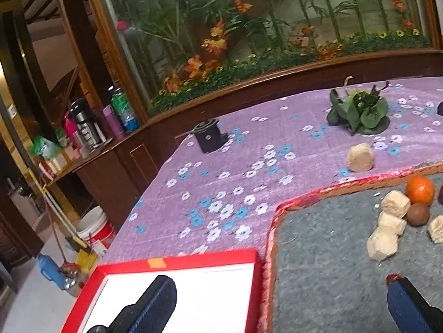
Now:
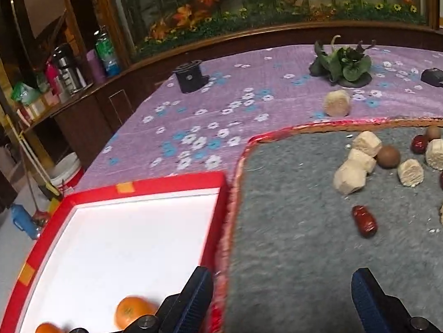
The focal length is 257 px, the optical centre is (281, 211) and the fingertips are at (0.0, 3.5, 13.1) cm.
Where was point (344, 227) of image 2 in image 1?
[380, 299]
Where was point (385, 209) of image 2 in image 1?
[418, 272]
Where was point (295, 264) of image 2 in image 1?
out of view
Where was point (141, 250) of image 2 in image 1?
[180, 327]
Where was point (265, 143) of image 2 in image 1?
[293, 211]
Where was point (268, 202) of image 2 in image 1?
[303, 277]
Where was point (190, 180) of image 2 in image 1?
[222, 256]
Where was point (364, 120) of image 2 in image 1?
[389, 173]
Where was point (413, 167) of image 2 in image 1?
out of view
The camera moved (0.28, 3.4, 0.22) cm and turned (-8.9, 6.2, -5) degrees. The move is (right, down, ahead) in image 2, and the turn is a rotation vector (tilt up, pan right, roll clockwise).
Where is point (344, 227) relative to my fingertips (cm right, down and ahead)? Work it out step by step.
In image 1: (380, 299)
Lens distortion: too large to triangulate
Estimated depth ≈ 21.2 cm
Right of the camera = (x − centre x) × depth / focal length = (344 − 281) × 21.2 / 257 = 5.2 cm
Down from the camera = (y − centre y) × depth / focal length = (227 − 211) × 21.2 / 257 = 1.3 cm
Offset = (right, down, depth) − fingertips = (5.2, 1.3, 21.2) − (0.0, 3.5, 13.1) = (5.2, -2.2, 8.1) cm
Between the fingers? no
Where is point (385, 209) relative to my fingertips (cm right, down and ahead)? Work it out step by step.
In image 1: (418, 272)
Lens distortion: too large to triangulate
Estimated depth ≈ 22.0 cm
Right of the camera ≈ 9.4 cm
Down from the camera ≈ -0.2 cm
Offset = (right, down, depth) − fingertips = (9.4, -0.2, 22.0) − (0.0, 3.5, 13.1) = (9.4, -3.7, 8.9) cm
Between the fingers? no
